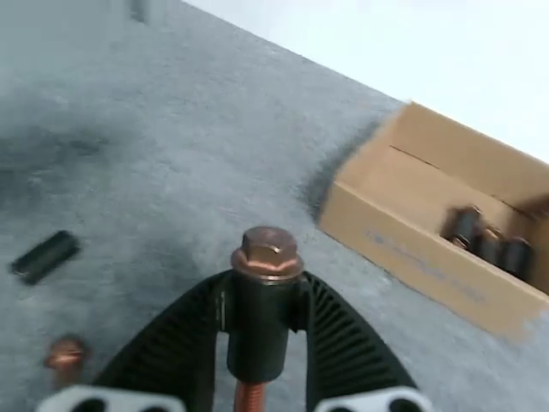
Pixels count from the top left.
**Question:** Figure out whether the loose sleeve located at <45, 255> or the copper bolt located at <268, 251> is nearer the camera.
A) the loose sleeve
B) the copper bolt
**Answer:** B

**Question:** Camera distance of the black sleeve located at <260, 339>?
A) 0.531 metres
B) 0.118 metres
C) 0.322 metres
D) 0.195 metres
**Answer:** B

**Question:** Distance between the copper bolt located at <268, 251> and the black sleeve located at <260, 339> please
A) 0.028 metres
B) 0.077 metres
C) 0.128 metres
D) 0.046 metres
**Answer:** A

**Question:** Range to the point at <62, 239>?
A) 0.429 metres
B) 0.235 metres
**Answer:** B

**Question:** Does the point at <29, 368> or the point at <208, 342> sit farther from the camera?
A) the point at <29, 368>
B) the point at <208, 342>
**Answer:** A

